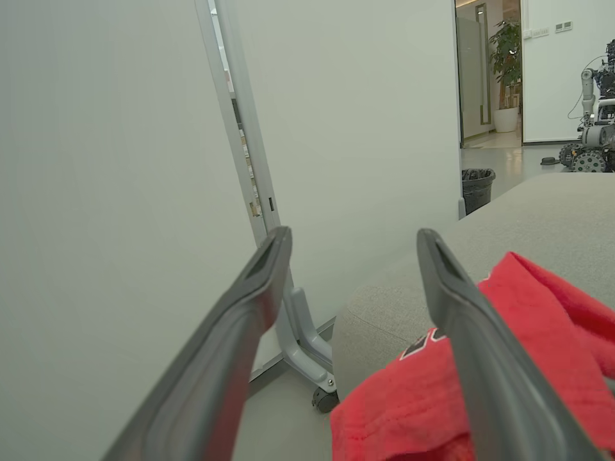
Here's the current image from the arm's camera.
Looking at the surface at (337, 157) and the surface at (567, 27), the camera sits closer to the surface at (337, 157).
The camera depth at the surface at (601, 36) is 263.3 cm.
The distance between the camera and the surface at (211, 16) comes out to 65.4 cm.
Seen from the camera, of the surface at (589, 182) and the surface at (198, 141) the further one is the surface at (589, 182).
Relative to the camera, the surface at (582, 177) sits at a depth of 90.9 cm.
